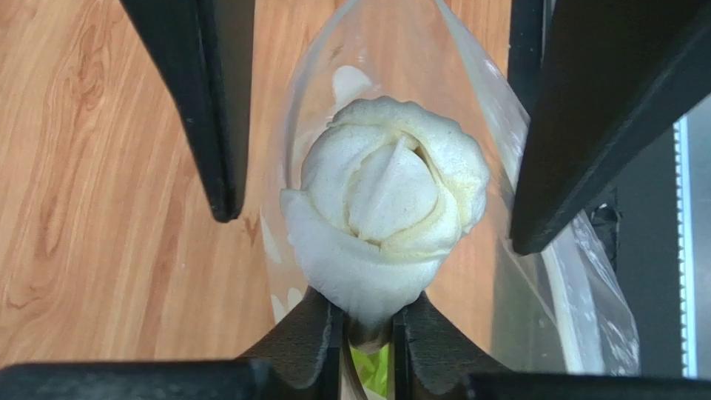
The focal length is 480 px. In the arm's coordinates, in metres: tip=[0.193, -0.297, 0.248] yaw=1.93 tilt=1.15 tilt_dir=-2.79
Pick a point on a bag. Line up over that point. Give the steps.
Bag: pixel (394, 48)
Where the gripper would land: (371, 276)
Error right in the picture ≈ 0.023 m
Error up in the picture ≈ 0.242 m
Picture right, in the arm's axes = (cos(yaw), sin(yaw)) = (cos(1.93), sin(1.93)) = (-0.352, 0.936)
Picture up, in the arm's axes = (-sin(yaw), cos(yaw)) = (-0.936, -0.352)
Move = error right × picture right + error up × picture up = 0.023 × (-0.352, 0.936) + 0.242 × (-0.936, -0.352) = (-0.235, -0.064) m
Goal = tip + move = (0.193, -0.297) + (-0.235, -0.064) = (-0.042, -0.361) m
Distance to move = √((-0.235)² + (-0.064)²) = 0.244 m
Lined up before the move (within 0.02 m)? 0.244 ≥ 0.02, so no
